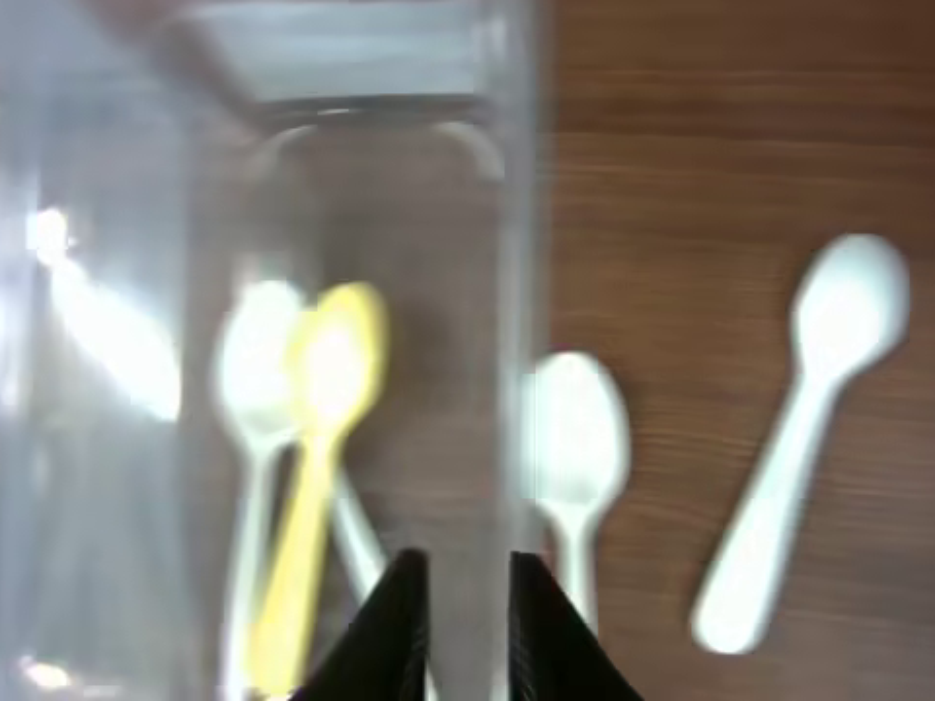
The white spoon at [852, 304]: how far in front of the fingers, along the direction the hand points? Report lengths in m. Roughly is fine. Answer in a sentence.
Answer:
In the pointing direction, the distance still to close between the jaws and the white spoon at [852, 304] is 0.14 m.
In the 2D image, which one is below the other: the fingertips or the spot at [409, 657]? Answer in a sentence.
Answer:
The spot at [409, 657] appears below the fingertips in the 2D image.
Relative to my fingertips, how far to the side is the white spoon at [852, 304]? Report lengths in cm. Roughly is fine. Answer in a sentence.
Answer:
Relative to the jaws, the side-to-side position of the white spoon at [852, 304] is 14 cm to the right.
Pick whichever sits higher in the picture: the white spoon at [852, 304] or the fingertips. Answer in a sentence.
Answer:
In the picture, the white spoon at [852, 304] appears higher than the fingertips.
